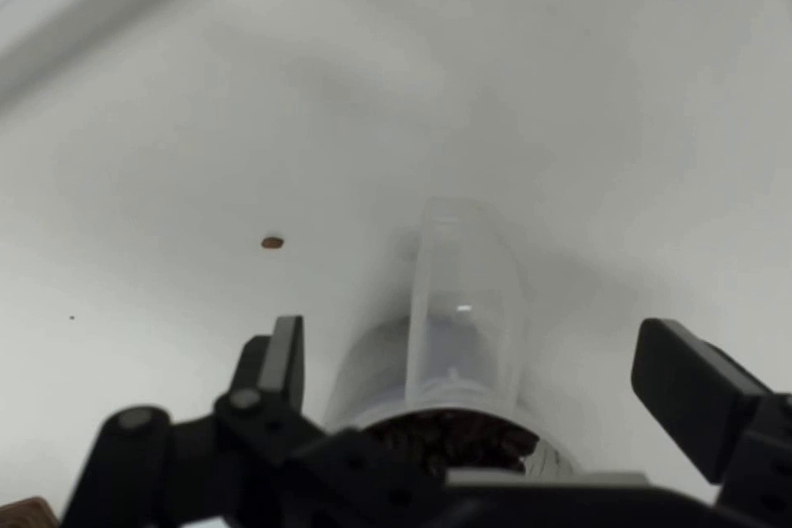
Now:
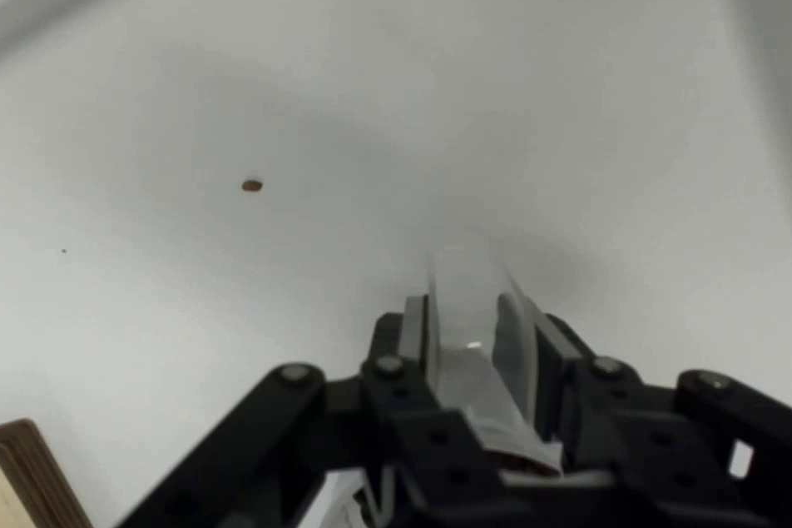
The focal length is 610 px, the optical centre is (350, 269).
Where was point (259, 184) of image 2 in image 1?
[280, 241]
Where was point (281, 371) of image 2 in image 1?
on the gripper
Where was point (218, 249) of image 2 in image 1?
[236, 311]
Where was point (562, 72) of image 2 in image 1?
[613, 105]
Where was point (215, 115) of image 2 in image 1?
[228, 168]
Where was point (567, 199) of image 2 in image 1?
[623, 244]
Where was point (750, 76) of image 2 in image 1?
out of view
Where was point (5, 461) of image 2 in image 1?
out of view
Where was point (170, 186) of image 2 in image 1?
[182, 246]
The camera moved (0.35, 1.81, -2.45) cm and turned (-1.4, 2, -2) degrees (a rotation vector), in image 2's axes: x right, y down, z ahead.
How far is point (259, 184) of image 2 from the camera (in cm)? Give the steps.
Same point in image 1: (280, 241)
Lens distortion: small
With the camera's turn undone = (280, 241) rotated by (1.4, -2, 2) degrees = (260, 223)
Shift in y = 223 − 184 = 39 px
Pixels from centre = 223 − 269 = -46 px
Depth = (focal length × move down − pixels from centre × move ahead) ÷ shift = (610 × 1.81 − (-46) × (-2.45)) ÷ 39 = (1104.1 − 112.7) ÷ 39 = 991.4 ÷ 39 = 25.4 cm
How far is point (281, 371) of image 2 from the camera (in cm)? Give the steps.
Same point in image 1: it moves with the camera, so can't triangulate
Depth by eye ≈ 12.3 cm
